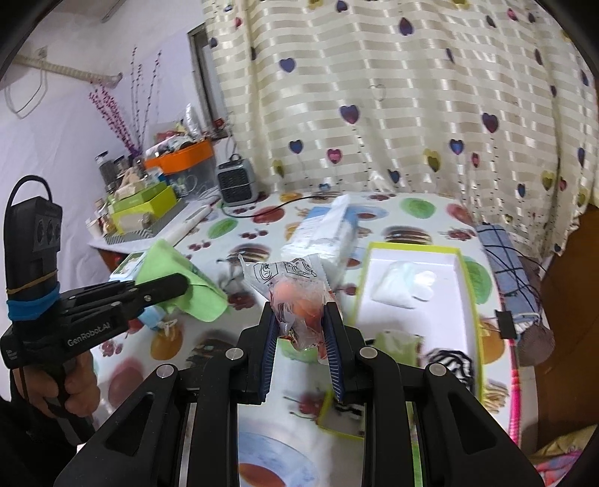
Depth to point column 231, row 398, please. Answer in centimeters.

6.0 centimeters.

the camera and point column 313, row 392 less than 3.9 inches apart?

Nope.

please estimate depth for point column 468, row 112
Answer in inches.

17.0 inches.

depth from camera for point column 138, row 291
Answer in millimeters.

136 millimeters.

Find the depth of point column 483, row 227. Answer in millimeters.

584 millimeters.

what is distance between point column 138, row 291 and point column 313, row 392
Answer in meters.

0.196 meters.

